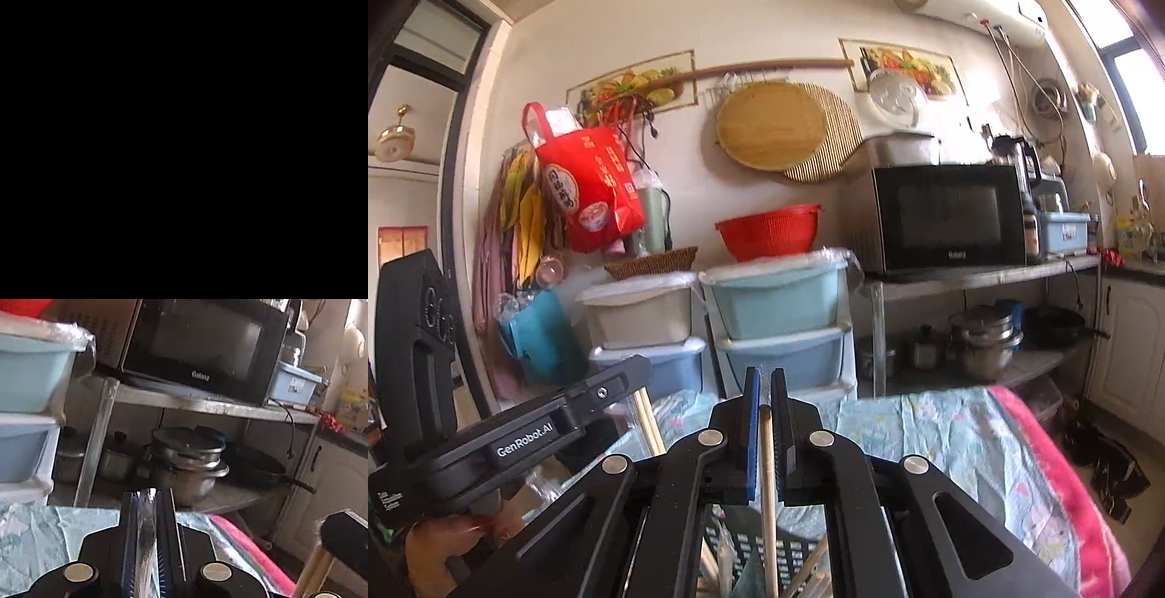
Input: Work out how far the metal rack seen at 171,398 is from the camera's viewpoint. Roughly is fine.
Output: It's about 79 cm away.
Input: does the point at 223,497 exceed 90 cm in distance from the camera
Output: Yes
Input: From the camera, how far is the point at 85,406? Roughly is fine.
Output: The depth is 110 cm.
